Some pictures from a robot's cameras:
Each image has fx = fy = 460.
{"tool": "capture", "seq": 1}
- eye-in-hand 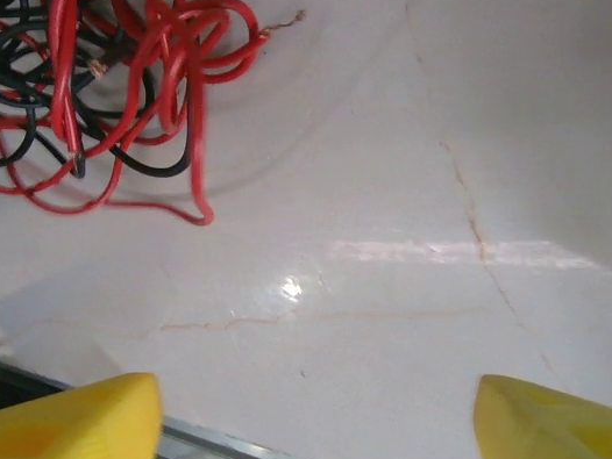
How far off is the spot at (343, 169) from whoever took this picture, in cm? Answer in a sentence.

The estimated depth of the spot at (343, 169) from the camera is 14.8 cm.

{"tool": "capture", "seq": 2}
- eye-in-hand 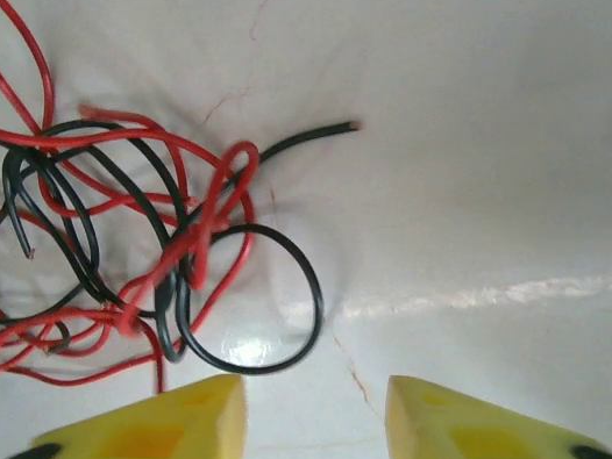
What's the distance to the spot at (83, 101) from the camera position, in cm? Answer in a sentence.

The spot at (83, 101) sits 17.4 cm from the camera.

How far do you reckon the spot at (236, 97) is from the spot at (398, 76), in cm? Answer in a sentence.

The actual distance between the spot at (236, 97) and the spot at (398, 76) is close to 5.3 cm.

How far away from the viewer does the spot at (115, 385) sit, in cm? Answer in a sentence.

Judging by eye, the spot at (115, 385) is 22.4 cm from the camera.

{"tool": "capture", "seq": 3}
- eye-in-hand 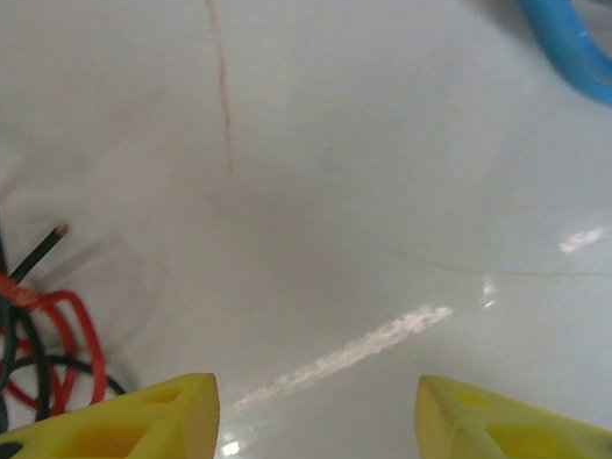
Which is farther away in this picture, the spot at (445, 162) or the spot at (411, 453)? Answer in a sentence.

Between the spot at (411, 453) and the spot at (445, 162), the one that lies farther from the camera is the spot at (411, 453).

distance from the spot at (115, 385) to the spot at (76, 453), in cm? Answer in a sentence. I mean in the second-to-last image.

The direct distance between the spot at (115, 385) and the spot at (76, 453) works out to 18.0 cm.

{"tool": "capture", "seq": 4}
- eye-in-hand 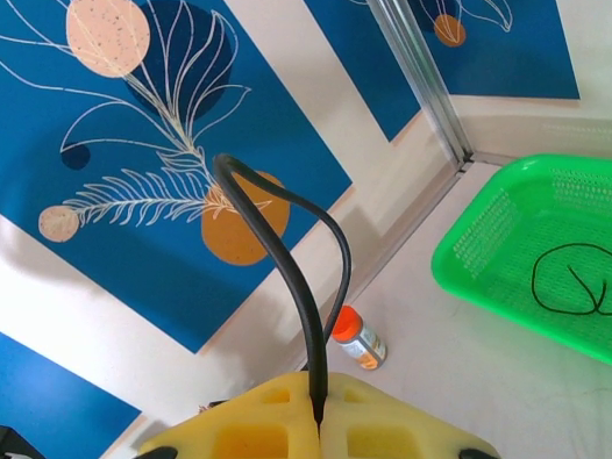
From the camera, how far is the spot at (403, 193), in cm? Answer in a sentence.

The z-distance from the camera to the spot at (403, 193) is 92.4 cm.

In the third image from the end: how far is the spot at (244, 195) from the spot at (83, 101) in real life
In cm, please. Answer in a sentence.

Going straight from the spot at (83, 101) to the spot at (244, 195) covers 7.6 cm.

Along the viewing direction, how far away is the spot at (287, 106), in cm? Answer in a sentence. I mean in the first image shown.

The camera sees the spot at (287, 106) at a depth of 15.1 cm.

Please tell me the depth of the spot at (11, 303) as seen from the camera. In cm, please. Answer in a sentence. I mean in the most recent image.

Looking through the camera, the spot at (11, 303) is about 60.7 cm away.

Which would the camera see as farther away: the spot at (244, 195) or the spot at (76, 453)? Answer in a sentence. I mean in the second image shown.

Between the spot at (76, 453) and the spot at (244, 195), the one that lies farther from the camera is the spot at (244, 195).

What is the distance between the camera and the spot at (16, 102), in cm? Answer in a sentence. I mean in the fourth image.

The depth of the spot at (16, 102) is 55.4 cm.

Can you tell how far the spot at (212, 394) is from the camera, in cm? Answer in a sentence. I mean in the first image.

The spot at (212, 394) lies at roughly 23.6 cm from the camera.

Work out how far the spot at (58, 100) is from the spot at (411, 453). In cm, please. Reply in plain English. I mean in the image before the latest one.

Straight-line distance, the spot at (58, 100) to the spot at (411, 453): 14.6 cm.

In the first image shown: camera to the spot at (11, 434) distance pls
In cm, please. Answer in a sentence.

Seen from the camera, the spot at (11, 434) lies at a depth of 7.1 cm.

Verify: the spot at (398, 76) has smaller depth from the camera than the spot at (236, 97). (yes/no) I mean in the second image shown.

yes

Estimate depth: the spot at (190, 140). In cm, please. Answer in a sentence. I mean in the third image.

The range from the camera to the spot at (190, 140) is 12.3 cm.

